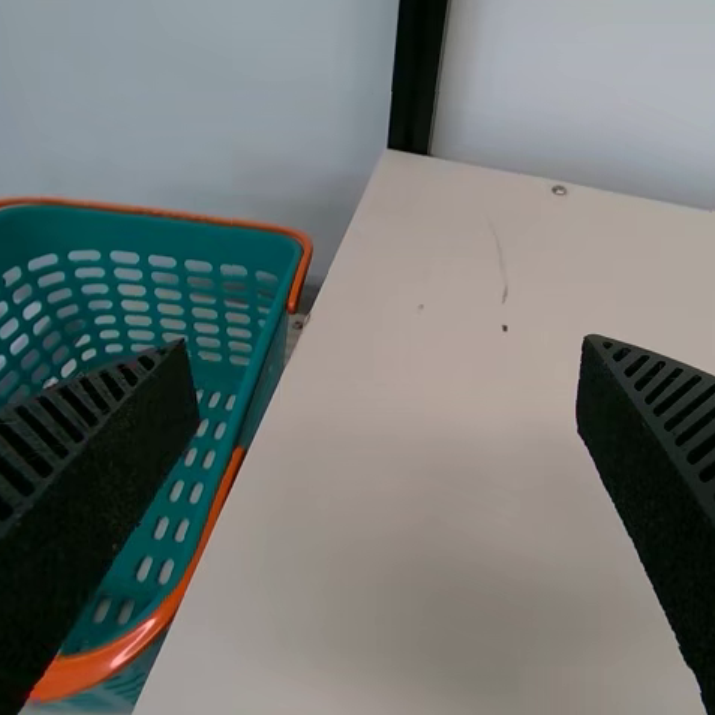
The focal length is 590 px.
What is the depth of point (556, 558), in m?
0.290
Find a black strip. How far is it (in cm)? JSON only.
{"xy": [418, 66], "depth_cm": 50.9}
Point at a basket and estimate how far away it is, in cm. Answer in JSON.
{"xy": [62, 287], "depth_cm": 49.3}
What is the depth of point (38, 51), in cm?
56.3
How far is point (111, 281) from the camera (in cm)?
51.1
